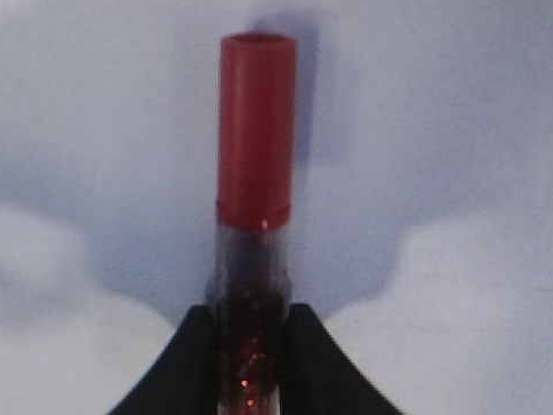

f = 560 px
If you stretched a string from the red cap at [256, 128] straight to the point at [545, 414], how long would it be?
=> 4 inches
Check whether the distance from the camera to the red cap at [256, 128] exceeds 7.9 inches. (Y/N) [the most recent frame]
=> N
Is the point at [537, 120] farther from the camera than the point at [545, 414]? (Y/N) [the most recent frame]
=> N
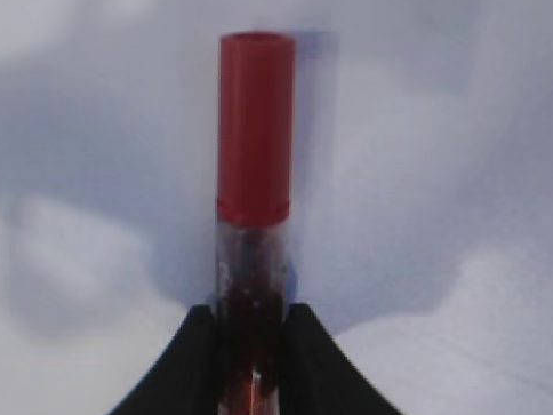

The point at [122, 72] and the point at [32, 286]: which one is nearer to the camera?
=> the point at [122, 72]
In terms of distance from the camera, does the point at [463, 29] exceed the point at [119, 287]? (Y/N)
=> N
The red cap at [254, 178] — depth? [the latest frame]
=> 4 inches
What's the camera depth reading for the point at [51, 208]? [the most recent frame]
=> 4 inches
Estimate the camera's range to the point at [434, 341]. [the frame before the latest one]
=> 5 inches
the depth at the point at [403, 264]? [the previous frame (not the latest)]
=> 5 inches
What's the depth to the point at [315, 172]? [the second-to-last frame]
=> 4 inches
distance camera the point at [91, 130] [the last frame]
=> 4 inches
